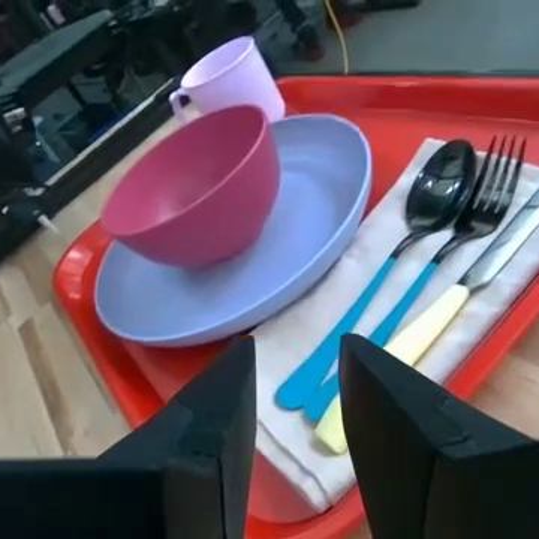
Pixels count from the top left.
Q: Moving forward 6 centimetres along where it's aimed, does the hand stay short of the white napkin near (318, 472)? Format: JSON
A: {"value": true}
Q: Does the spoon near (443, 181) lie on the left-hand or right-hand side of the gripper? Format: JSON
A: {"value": "right"}
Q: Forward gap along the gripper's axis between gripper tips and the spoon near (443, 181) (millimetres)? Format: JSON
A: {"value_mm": 208}
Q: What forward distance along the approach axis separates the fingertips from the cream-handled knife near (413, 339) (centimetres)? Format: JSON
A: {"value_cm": 12.8}
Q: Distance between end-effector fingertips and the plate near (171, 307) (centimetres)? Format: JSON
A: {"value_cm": 28.3}
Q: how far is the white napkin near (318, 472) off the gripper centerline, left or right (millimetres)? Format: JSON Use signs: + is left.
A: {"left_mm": -23}
